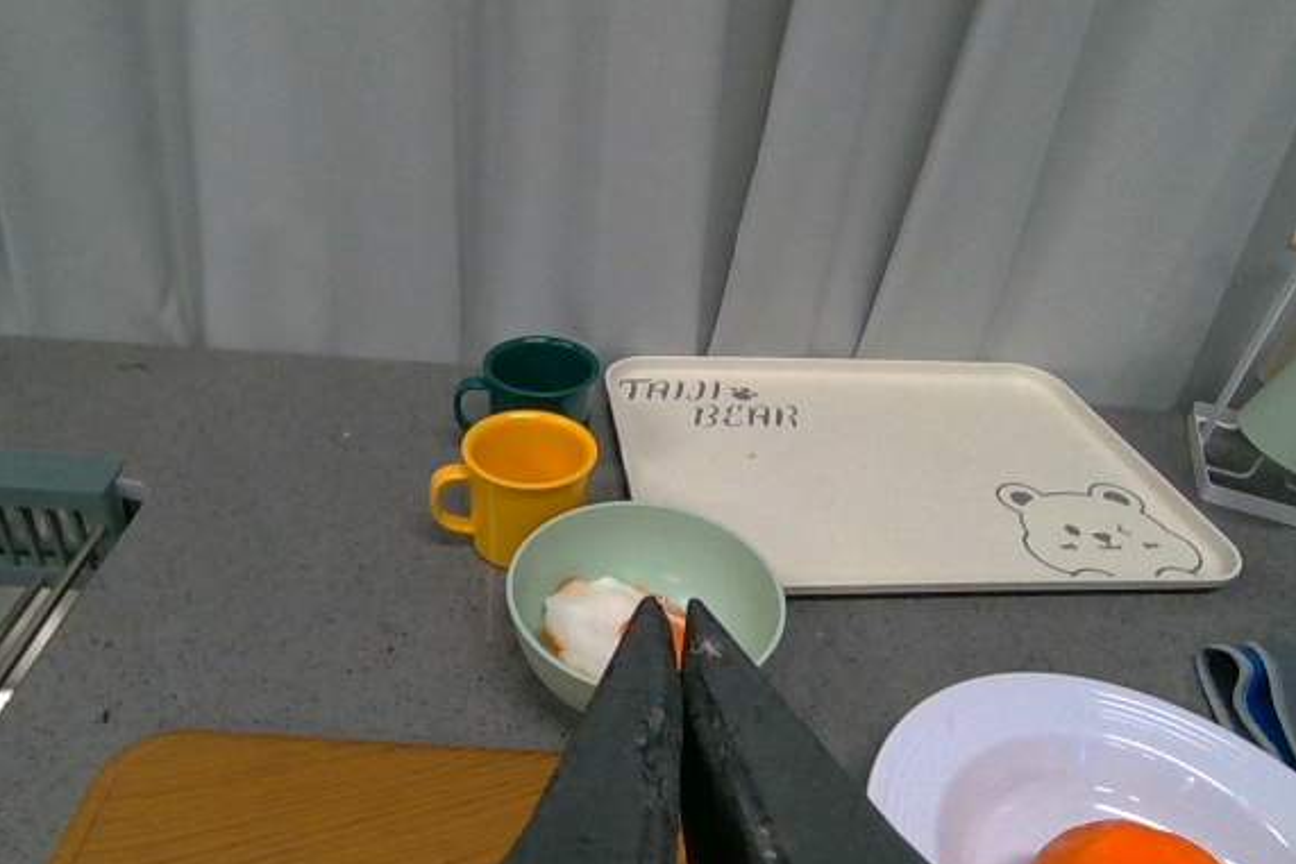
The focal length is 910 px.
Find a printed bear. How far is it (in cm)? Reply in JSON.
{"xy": [1099, 531], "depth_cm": 58.9}
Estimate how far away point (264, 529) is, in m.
0.545
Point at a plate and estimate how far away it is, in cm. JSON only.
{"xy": [877, 475], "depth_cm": 62.5}
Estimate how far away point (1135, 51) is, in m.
0.595
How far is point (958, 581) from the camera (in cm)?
52.9
